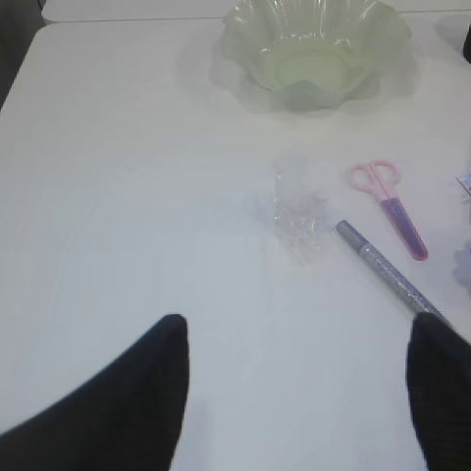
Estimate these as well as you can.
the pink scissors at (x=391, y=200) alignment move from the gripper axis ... right 9.3 centimetres, down 7.5 centimetres
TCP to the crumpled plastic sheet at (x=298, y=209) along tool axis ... 33.0 centimetres
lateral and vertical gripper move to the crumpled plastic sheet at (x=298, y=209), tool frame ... right 0.5 centimetres, down 8.3 centimetres
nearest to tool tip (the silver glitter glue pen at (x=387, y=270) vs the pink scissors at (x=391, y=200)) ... the silver glitter glue pen
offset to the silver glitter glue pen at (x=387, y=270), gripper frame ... right 7.8 centimetres, down 11.1 centimetres, forward 26.0 centimetres
